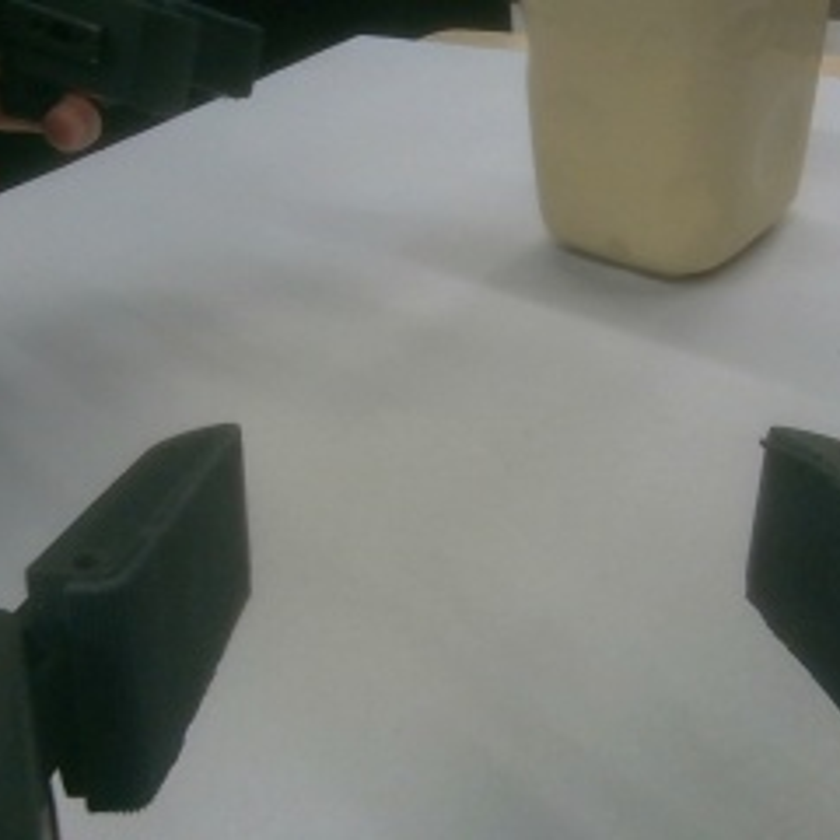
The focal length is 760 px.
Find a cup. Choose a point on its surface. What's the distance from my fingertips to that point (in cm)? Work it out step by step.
Where the fingertips would meet: at (489, 464), depth ≈ 11.2 cm
Cup: at (670, 78), depth ≈ 23.3 cm
Ahead = object depth - fingertip depth = 23.3 - 11.2 = 12.1 cm
Right of the fingertips ≈ 6.5 cm
Down from the fingertips ≈ -11.1 cm
Distance = sqrt(ahead^2 + right^2 + down^2) = sqrt(12.1^2 + 6.5^2 + (-11.1)^2) = 17.7 cm
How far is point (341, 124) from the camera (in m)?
0.479
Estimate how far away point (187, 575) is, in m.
0.080
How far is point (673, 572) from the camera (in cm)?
18.8
